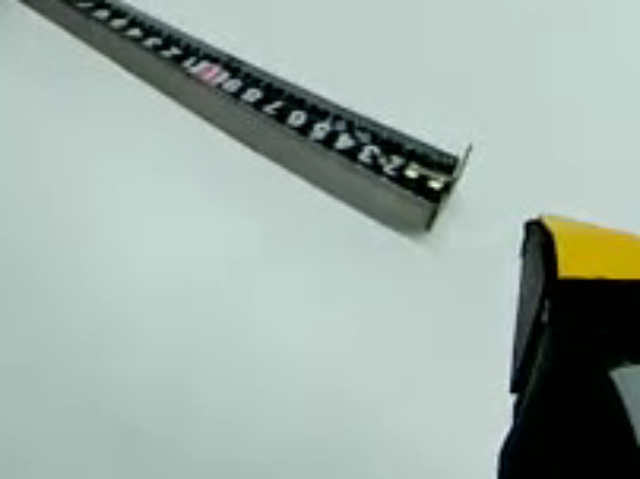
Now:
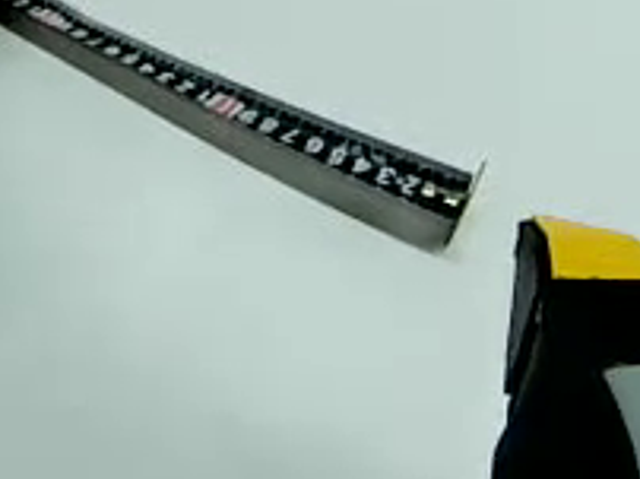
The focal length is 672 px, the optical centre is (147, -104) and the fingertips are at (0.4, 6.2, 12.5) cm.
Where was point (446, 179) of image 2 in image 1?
[431, 161]
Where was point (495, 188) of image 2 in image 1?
[484, 176]
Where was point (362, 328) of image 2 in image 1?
[334, 310]
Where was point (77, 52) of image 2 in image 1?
[69, 15]
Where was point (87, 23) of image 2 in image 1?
out of view
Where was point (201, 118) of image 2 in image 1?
[187, 87]
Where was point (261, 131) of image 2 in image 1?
[244, 101]
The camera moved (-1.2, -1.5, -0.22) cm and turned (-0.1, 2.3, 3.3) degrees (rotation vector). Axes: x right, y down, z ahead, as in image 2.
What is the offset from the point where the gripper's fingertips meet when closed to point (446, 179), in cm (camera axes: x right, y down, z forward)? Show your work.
Match in image 1: (431, 161)
Lens distortion: too large to triangulate
Depth by eye ~ 20.2 cm
Right of the camera ~ 10.3 cm
Down from the camera ~ 9.8 cm
Offset = (right, down, depth) - fingertips = (10.3, 9.8, 20.2) - (0.4, 6.2, 12.5) = (9.9, 3.6, 7.7) cm
Between the fingers? no
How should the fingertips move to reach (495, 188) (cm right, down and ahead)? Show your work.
Match in image 1: (484, 176)
Lens distortion: too large to triangulate
Depth by eye ~ 20.8 cm
Right of the camera ~ 12.9 cm
Down from the camera ~ 10.8 cm
Offset = (right, down, depth) - fingertips = (12.9, 10.8, 20.8) - (0.4, 6.2, 12.5) = (12.5, 4.6, 8.3) cm
Between the fingers? no
